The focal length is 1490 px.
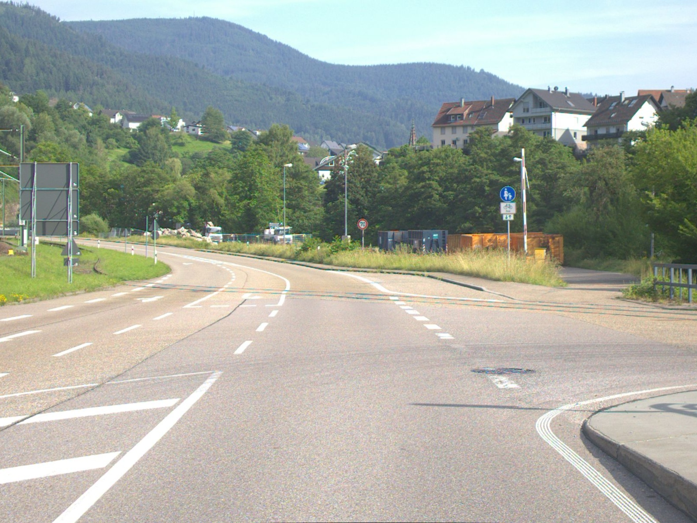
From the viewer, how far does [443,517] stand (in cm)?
835

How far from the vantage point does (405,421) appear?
12579 mm

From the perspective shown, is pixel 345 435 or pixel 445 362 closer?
pixel 345 435

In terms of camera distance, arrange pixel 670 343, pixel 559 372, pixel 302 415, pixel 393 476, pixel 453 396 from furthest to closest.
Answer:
pixel 670 343, pixel 559 372, pixel 453 396, pixel 302 415, pixel 393 476

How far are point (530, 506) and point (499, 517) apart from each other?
40cm

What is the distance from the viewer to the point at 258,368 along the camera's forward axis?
1827cm

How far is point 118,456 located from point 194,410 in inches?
116

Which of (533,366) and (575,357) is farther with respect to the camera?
(575,357)

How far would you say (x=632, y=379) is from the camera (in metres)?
17.0

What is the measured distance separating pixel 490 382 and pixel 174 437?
215 inches

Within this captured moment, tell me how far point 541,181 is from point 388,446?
1852 inches

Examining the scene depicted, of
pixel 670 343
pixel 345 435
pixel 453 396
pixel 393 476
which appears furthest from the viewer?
pixel 670 343

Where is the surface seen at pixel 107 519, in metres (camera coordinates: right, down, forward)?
(-1.32, 1.40, 8.18)

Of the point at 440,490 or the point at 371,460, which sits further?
the point at 371,460

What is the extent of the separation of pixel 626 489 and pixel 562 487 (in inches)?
15.5

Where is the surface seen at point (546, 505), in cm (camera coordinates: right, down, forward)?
(115, 140, 861)

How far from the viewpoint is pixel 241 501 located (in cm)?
885

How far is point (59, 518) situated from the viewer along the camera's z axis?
8.29m

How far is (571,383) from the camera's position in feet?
53.9

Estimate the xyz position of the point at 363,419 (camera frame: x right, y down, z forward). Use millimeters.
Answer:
(133, 1353, 12862)

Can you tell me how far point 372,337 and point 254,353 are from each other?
139 inches

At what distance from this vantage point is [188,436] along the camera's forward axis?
1173 cm

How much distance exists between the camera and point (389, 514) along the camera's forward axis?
839 centimetres
